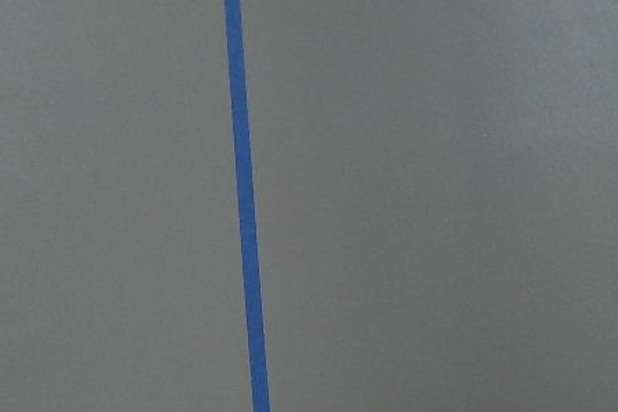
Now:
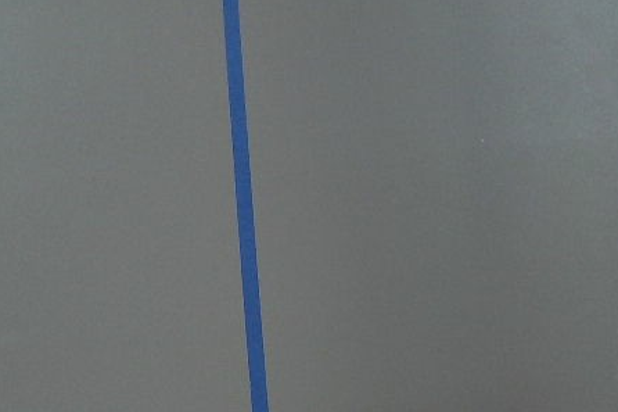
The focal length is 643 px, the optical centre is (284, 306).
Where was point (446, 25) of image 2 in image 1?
[449, 20]
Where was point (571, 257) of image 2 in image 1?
[573, 252]
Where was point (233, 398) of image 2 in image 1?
[234, 393]
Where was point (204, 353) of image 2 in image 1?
[205, 347]
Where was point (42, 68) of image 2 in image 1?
[42, 62]
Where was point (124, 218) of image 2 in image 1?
[124, 212]
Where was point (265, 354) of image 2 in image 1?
[266, 349]
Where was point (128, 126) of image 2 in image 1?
[129, 120]
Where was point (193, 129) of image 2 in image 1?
[194, 123]
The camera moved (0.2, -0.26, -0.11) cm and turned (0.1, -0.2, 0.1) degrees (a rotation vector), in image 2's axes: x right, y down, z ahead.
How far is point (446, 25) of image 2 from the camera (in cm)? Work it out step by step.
Same point in image 1: (449, 20)
Lens distortion: small
Corrected for the turn = (449, 20) rotated by (-0.1, 0.2, -0.1) degrees = (451, 21)
Shift in x = 451 − 446 = 5 px, too small to triangulate
Depth ≈ 42.2 cm
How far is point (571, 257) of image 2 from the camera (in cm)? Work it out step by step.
Same point in image 1: (573, 252)
Lens distortion: small
Corrected for the turn = (573, 252) rotated by (-0.1, 0.2, -0.1) degrees = (576, 253)
Shift in x = 576 − 571 = 5 px, too small to triangulate
Depth ≈ 41.0 cm
